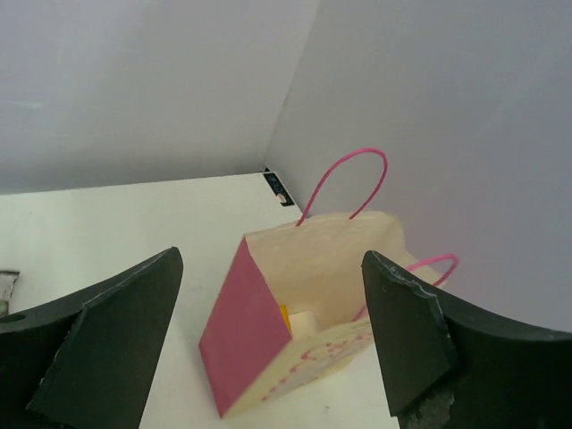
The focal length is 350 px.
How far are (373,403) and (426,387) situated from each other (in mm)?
523

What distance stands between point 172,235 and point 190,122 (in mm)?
230

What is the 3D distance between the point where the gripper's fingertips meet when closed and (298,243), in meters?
0.246

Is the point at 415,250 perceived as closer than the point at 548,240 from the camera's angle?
No

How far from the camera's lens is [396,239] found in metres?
0.419

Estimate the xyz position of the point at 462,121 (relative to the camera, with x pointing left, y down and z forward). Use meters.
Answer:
(-0.236, -0.131, 0.464)

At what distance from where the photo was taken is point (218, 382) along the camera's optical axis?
17.44 inches

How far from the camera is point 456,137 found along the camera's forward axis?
1.556 feet

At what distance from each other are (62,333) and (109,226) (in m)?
0.589

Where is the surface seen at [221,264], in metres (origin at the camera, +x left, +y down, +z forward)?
(0.116, 0.079, 0.623)

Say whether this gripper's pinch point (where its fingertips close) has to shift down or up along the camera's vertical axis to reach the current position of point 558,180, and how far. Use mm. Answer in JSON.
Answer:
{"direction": "up", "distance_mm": 61}

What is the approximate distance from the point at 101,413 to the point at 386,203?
55.5 centimetres

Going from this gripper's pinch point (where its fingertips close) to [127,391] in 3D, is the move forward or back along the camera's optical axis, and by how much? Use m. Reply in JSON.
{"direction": "back", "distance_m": 0.050}

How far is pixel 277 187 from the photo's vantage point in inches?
32.22

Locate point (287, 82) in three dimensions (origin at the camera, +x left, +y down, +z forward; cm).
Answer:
(-0.2, -28.8, 73.2)

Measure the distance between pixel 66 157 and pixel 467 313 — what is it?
711 millimetres

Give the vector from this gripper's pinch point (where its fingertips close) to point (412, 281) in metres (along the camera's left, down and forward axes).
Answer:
(-0.044, 0.002, -0.044)

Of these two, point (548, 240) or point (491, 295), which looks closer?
point (548, 240)

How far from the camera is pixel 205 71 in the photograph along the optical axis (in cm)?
62.9

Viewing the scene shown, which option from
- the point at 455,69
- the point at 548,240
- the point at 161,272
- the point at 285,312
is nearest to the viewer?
the point at 161,272

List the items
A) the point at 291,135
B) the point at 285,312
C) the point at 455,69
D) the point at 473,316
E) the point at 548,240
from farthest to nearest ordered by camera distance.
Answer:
the point at 291,135 > the point at 285,312 > the point at 455,69 > the point at 548,240 > the point at 473,316

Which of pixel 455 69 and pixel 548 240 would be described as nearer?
pixel 548 240

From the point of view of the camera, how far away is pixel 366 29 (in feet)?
1.856

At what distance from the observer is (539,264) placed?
0.413m

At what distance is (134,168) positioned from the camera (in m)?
0.710

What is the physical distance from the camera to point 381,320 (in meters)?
0.123

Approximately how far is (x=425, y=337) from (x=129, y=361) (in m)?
0.082
